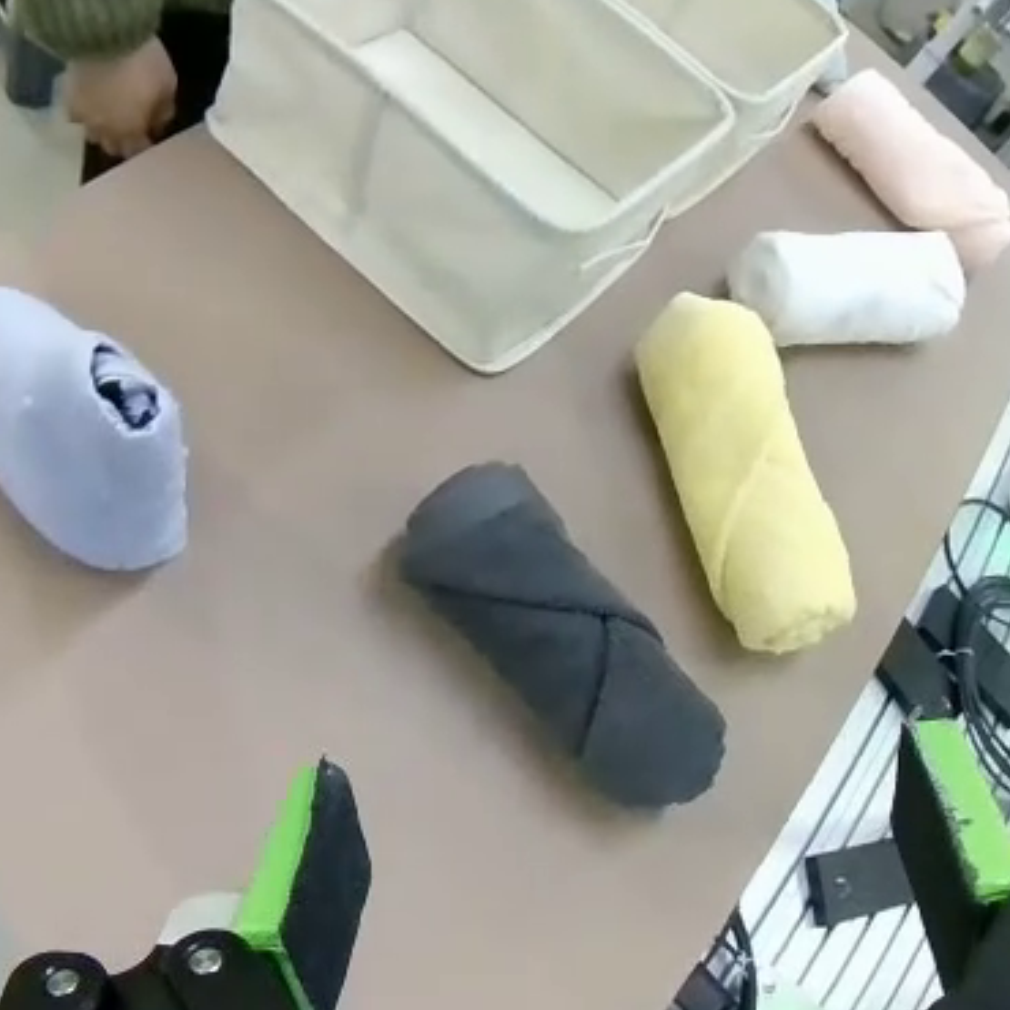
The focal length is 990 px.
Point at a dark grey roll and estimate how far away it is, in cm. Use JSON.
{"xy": [487, 552], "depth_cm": 49.5}
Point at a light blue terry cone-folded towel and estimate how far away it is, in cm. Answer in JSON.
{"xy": [64, 416], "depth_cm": 34.7}
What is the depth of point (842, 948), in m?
0.698
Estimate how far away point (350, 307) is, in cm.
61.3
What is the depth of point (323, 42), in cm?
51.5
